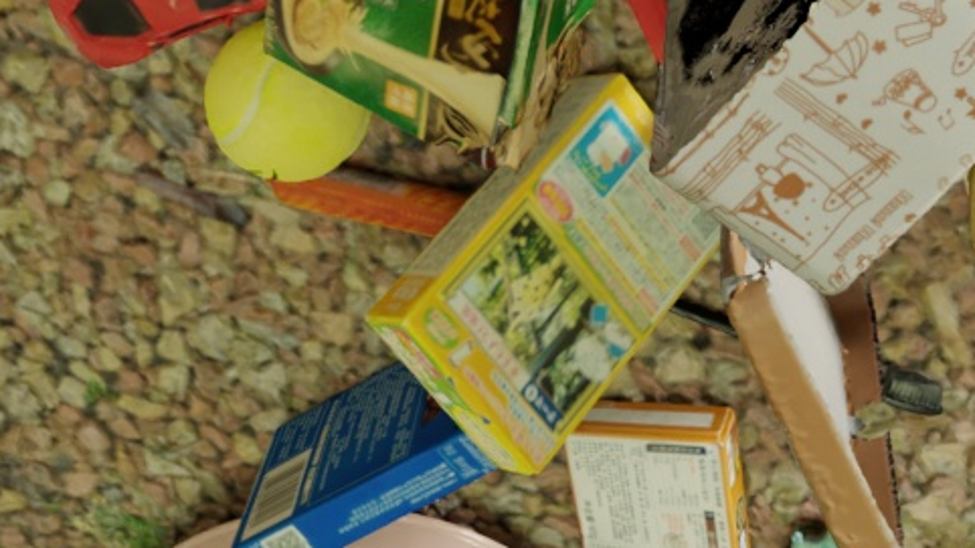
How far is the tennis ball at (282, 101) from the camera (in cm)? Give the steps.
Endpoints: (219, 49), (348, 158)
True size ≈ 6.6 cm
Size in pixels = sqrt((348 - 219)^2 + (158 - 49)^2) = 169 px
Focal length ≈ 1860 px
Depth = focal length * true size / size in pixels = 1860 * 6.6 / 169 = 72.6 cm
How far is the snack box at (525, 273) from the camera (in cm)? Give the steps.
Endpoints: (651, 110), (414, 377)
True size ≈ 14.1 cm
Size in pixels = sqrt((651 - 414)^2 + (377 - 110)^2) = 357 px
Depth = focal length * true size / size in pixels = 1860 * 14.1 / 357 = 73.5 cm
